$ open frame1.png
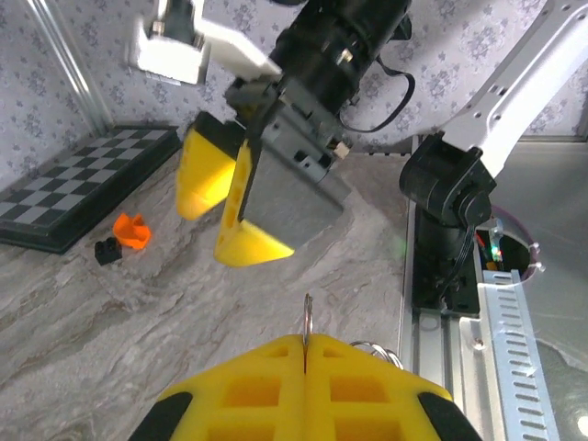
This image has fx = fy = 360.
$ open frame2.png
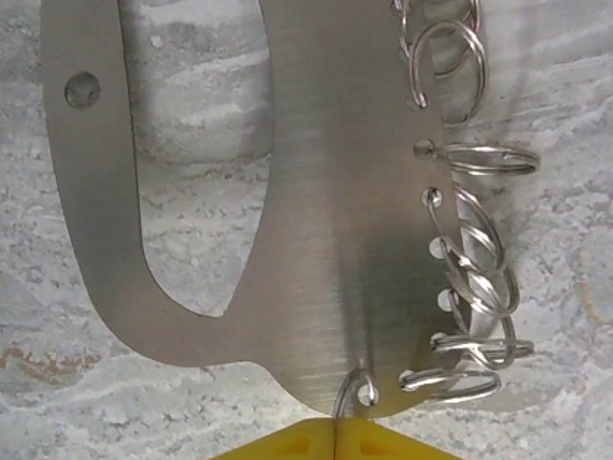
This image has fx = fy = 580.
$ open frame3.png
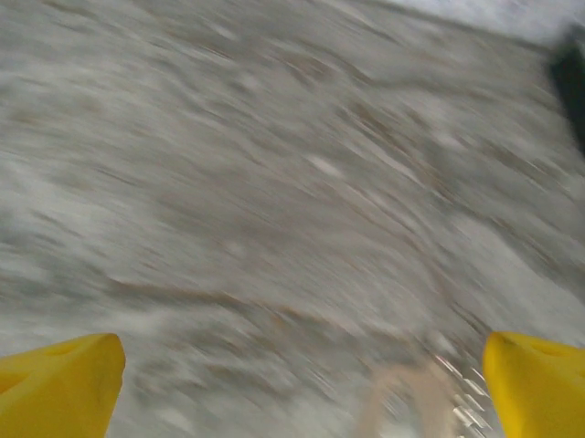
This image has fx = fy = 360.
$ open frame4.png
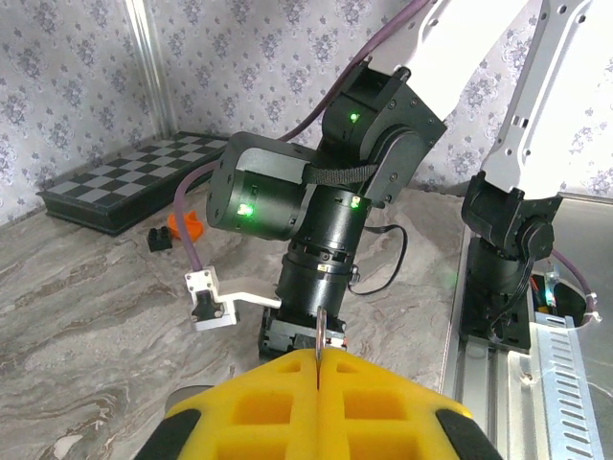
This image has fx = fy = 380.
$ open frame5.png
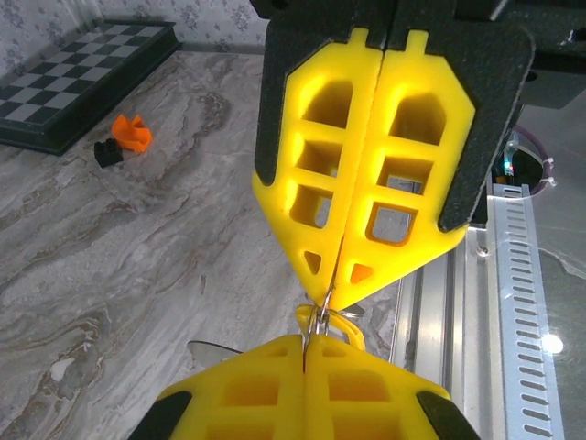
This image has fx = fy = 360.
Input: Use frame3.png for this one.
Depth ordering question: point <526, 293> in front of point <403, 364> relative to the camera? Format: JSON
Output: {"answer": false}
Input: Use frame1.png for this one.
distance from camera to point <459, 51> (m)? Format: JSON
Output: {"answer_m": 0.590}
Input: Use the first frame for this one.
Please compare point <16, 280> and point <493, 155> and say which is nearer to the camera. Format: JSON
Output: {"answer": "point <493, 155>"}
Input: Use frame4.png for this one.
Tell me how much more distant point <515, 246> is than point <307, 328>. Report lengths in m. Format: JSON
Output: {"answer_m": 0.108}
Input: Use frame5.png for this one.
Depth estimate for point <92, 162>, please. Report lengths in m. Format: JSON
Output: {"answer_m": 0.516}
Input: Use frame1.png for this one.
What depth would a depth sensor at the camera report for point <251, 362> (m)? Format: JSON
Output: {"answer_m": 0.075}
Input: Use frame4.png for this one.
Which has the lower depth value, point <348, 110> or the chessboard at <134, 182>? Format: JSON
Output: {"answer": "point <348, 110>"}
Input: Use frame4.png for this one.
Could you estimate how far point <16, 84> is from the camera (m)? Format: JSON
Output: {"answer_m": 0.634}
